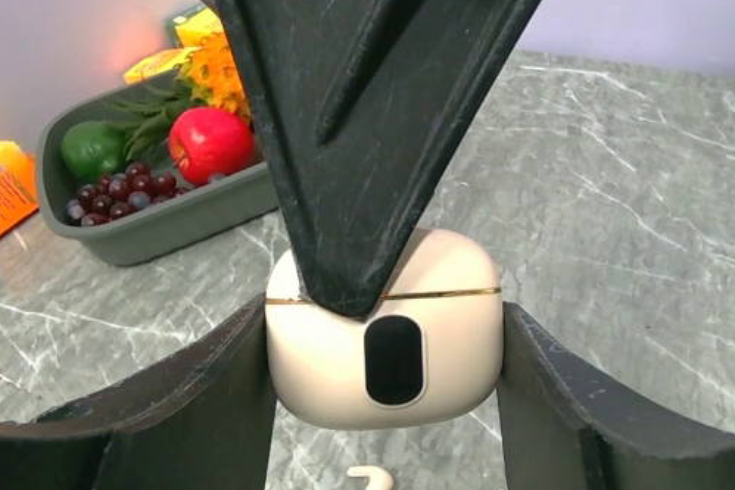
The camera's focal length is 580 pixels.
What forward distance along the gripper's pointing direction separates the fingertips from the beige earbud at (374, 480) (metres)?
about 0.03 metres
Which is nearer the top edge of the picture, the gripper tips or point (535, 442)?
the gripper tips
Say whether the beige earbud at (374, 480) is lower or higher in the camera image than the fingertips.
lower
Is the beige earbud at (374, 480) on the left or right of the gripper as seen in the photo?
left
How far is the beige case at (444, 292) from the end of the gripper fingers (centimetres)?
about 3 centimetres
